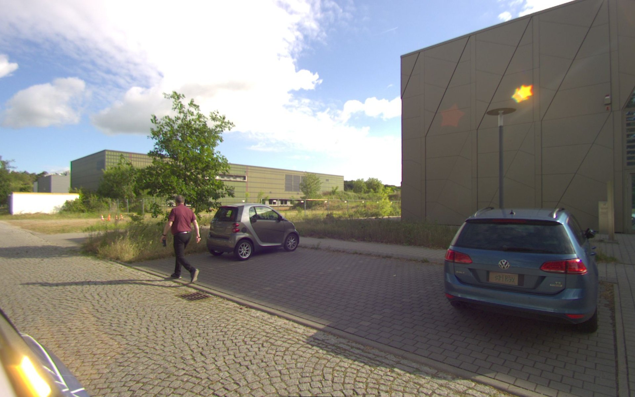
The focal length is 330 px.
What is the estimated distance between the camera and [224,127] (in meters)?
12.2

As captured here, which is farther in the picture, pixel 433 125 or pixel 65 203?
pixel 65 203

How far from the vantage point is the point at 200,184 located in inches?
499

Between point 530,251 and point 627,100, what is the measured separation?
14.6m

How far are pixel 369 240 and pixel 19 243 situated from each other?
1409 cm

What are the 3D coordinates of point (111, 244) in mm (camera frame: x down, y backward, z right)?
(1547, -11033, -6718)

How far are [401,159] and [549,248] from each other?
54.5 feet

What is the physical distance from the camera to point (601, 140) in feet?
45.0

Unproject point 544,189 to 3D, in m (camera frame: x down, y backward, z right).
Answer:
(-0.37, -15.02, 10.58)

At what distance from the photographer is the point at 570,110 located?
14440 millimetres

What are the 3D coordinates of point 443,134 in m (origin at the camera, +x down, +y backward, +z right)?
(-3.38, -18.14, 7.16)

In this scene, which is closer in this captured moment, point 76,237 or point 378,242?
point 378,242

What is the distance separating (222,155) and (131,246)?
4.20 m

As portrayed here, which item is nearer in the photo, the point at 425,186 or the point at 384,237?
the point at 384,237

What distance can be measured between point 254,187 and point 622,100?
231 feet

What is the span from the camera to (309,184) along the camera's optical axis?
69.2m

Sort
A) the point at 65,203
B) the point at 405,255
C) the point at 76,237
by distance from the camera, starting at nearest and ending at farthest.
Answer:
the point at 405,255
the point at 76,237
the point at 65,203

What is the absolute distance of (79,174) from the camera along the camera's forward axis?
66.0 m

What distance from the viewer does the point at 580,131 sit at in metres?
14.2

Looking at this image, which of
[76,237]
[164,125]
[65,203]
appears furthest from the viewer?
[65,203]

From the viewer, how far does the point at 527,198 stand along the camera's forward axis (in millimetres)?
15429

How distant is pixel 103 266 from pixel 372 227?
908 centimetres

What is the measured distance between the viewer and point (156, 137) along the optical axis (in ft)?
39.5
